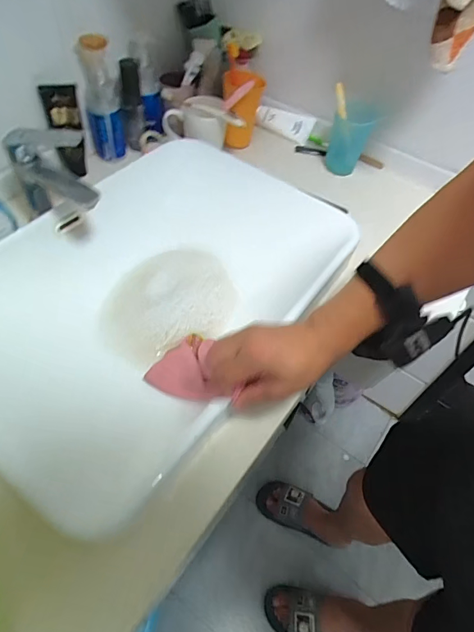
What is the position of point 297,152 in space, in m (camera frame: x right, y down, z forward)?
(0.131, -0.350, 0.872)

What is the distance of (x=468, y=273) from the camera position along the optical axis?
0.367m

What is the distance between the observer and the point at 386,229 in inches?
34.41

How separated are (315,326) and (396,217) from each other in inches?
21.34

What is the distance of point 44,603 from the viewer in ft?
1.274

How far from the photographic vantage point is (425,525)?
0.661m

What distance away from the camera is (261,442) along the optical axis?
497 mm

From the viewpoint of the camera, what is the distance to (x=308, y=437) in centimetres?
128.7

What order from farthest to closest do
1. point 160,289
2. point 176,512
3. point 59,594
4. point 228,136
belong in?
point 228,136 → point 160,289 → point 176,512 → point 59,594

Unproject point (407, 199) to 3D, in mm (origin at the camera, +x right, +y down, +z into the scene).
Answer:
(351, -240, 838)

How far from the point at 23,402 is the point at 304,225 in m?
0.592

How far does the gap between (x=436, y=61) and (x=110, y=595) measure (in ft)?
2.564

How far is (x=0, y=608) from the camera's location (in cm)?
38.0

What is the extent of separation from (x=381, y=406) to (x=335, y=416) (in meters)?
0.172

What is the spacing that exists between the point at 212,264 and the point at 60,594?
1.622ft

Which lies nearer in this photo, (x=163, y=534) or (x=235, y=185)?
(x=163, y=534)

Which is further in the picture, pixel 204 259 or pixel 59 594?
pixel 204 259

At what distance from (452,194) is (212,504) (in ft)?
1.329

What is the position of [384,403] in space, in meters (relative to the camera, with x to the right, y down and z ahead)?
(0.494, 0.293, 1.362)

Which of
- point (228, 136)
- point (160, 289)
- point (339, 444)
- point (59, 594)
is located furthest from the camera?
point (339, 444)

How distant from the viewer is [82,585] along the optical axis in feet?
1.331

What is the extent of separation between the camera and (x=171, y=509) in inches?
17.96

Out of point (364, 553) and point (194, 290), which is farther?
point (364, 553)
